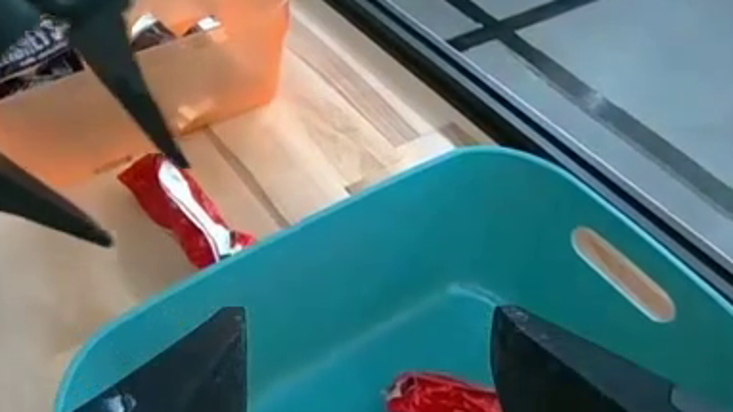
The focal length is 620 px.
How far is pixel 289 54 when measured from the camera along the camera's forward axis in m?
0.422

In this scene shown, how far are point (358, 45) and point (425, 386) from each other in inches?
10.43

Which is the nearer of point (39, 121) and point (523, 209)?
point (523, 209)

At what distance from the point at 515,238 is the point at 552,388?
19.1 cm

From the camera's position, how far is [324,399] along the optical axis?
10.18 inches

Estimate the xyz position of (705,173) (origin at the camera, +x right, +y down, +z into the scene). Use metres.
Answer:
(0.841, -0.079, 1.602)

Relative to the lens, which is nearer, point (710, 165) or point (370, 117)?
point (370, 117)

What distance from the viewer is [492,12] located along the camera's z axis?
1.984 meters

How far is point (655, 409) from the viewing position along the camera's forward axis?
2.85 inches

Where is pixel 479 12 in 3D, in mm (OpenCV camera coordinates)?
(346, -598, 1981)

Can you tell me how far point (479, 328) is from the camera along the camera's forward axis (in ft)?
0.940

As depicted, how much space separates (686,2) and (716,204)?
891mm

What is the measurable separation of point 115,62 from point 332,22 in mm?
244

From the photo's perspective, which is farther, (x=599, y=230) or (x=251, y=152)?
(x=251, y=152)

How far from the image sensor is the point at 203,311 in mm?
213

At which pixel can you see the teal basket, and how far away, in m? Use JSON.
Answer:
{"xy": [485, 257], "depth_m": 0.288}

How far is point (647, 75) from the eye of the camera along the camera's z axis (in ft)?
6.043

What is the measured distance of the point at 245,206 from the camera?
0.333 meters
